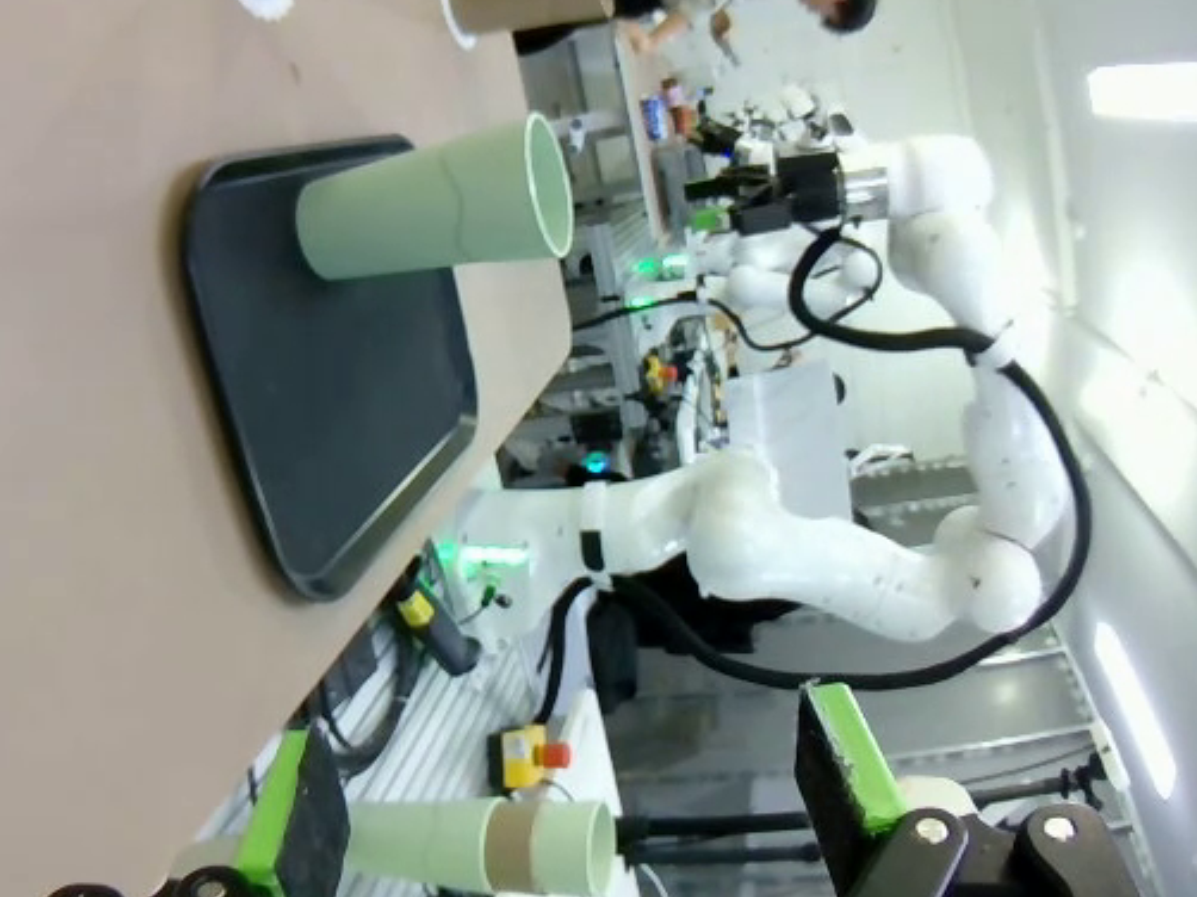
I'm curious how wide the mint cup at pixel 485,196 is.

0.071 m.

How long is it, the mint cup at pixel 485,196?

0.171 m.

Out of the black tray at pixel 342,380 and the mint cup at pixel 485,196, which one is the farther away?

The black tray.

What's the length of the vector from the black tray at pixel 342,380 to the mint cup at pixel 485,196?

0.166 m.

